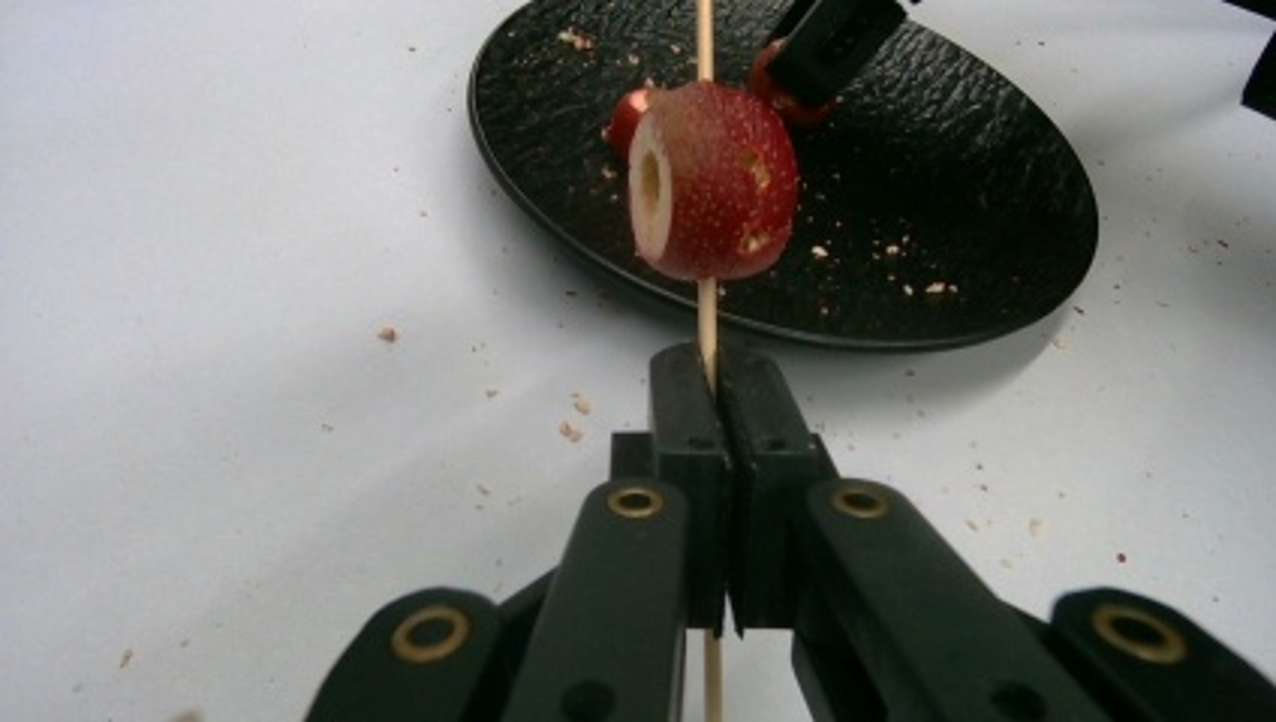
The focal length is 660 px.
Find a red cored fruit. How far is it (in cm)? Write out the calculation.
Location: (711, 151)
Edge pixels: (713, 85), (713, 275)
Apparent size = 275 - 85 = 190 px
True size ~ 2.4 cm
Distance from the camera = focal length * true size / apparent size = 660 * 2.4 / 190 = 8.3 cm
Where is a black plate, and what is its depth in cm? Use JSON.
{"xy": [940, 248], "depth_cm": 20.1}
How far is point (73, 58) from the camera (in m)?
0.221
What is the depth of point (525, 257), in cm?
19.2
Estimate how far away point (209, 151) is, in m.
0.201
